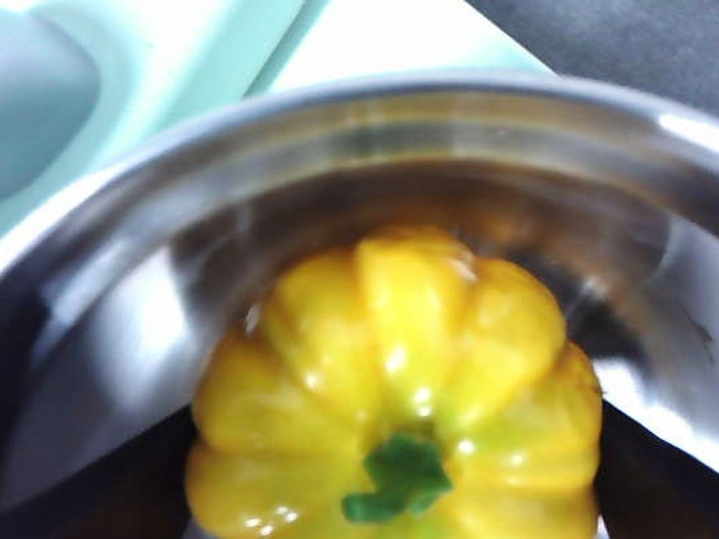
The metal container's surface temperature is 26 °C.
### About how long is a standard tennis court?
A standard tennis court is about 23.77 metres (78 feet) long.

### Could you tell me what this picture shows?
A shiny yellow, ribbed, pumpkin-like item with a green stem sits in a round metal container, with pale green and white items and a dark grey surface behind it.

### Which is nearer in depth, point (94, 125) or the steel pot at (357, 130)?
Should be the steel pot at (357, 130).

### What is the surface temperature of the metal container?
26 °C

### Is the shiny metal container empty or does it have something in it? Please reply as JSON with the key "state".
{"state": "has something in it"}

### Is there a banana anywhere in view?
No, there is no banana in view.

